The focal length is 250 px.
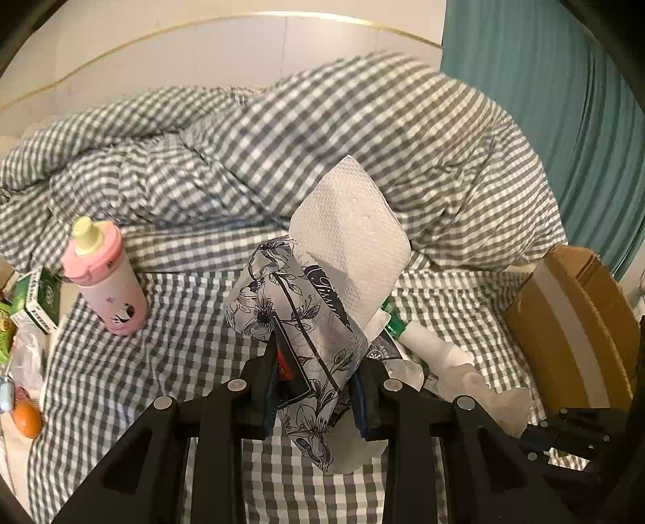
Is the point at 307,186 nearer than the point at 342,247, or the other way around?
the point at 342,247

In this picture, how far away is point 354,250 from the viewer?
0.097 m

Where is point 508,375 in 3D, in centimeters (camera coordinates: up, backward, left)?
(-13.4, -23.8, -26.5)

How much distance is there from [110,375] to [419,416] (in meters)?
0.317

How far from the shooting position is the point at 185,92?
30.3cm

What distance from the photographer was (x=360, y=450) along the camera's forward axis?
9.2cm

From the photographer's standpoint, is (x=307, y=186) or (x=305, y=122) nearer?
(x=305, y=122)

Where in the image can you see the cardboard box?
(573, 322)

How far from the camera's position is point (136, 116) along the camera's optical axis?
0.247 metres

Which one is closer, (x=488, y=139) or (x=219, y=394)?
(x=219, y=394)

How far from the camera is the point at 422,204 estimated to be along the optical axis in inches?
12.26

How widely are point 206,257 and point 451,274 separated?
0.375 meters

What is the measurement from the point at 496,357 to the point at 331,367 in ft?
0.993

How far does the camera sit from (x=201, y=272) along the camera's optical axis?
0.330 metres

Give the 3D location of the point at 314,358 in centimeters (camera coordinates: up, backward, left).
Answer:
(-3.2, -9.5, -0.1)

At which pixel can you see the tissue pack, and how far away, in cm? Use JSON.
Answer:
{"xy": [298, 322], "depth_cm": 9.7}

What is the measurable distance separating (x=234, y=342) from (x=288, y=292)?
197mm

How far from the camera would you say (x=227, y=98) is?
0.357 m

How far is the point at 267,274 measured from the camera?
10.8cm
